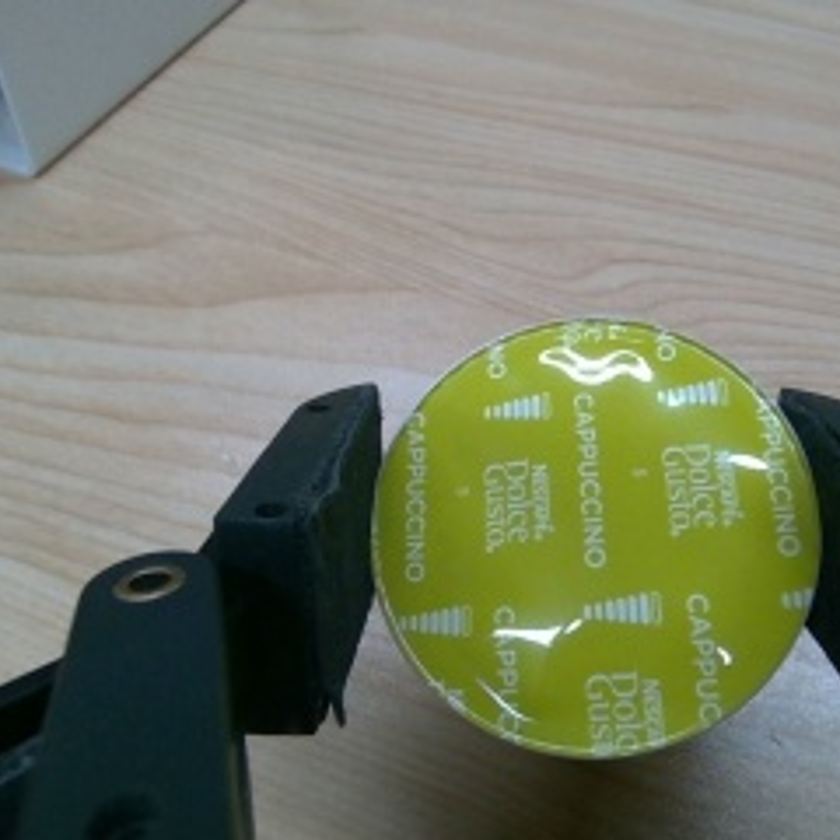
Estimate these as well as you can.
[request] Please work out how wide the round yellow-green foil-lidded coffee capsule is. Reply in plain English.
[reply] Around 45 millimeters, I'd say.
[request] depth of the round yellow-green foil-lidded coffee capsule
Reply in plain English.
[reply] Depth: 77 millimeters.
